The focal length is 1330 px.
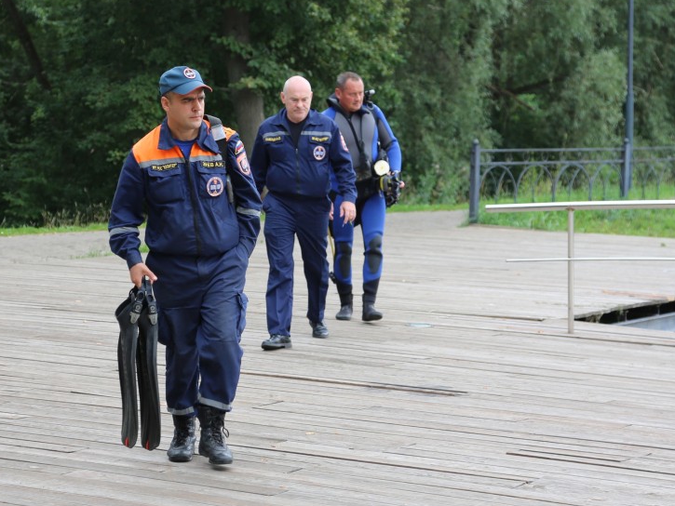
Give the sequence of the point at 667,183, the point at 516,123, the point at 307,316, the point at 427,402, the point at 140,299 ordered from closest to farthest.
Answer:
the point at 140,299
the point at 427,402
the point at 307,316
the point at 667,183
the point at 516,123

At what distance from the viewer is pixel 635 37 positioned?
32.8 m

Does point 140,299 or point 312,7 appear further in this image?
point 312,7

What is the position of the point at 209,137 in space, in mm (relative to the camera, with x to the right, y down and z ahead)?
(-563, -508, 5813)

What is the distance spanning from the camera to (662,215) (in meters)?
21.8

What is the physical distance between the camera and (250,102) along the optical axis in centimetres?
2659

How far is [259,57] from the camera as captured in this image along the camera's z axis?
85.5 ft

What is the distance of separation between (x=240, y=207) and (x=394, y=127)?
990 inches

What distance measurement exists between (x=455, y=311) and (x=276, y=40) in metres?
15.8

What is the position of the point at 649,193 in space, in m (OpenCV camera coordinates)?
(5.84, -1.13, 25.16)

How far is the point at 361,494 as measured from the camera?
5290mm

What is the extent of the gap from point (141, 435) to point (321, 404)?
169 cm

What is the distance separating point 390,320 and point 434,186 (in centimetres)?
1962

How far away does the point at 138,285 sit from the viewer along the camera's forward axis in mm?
5548

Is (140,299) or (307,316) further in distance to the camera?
(307,316)

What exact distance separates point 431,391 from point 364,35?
2057cm

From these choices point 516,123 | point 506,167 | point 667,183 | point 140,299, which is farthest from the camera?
point 516,123

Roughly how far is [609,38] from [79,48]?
13317 mm

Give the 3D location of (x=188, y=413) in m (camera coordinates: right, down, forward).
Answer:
(-0.66, 0.71, 5.89)

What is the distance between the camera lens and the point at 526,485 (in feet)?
18.0

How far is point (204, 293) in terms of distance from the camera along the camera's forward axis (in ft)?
19.0

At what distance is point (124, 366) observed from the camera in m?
5.47
